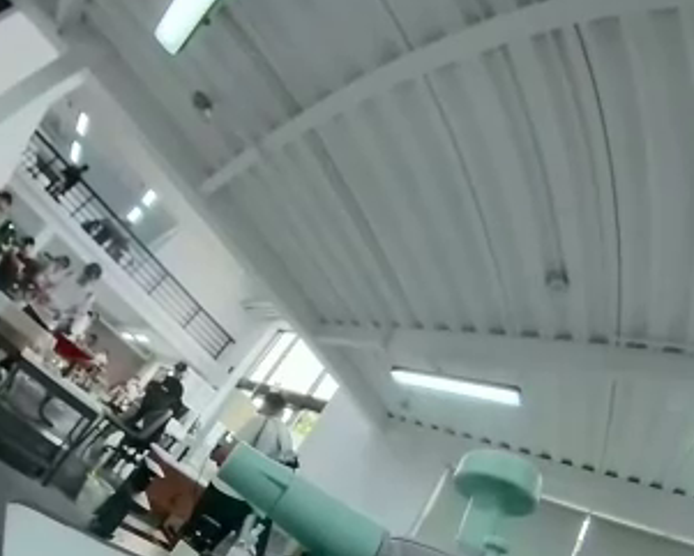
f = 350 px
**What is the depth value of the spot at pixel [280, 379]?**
About 5.465 m.

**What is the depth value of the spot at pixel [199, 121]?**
About 2.710 m.

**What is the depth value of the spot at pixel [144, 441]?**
About 2.652 m.

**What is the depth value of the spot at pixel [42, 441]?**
About 1.820 m.

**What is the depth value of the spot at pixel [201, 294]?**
About 5.784 m.

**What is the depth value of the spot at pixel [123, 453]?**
About 2.744 m.

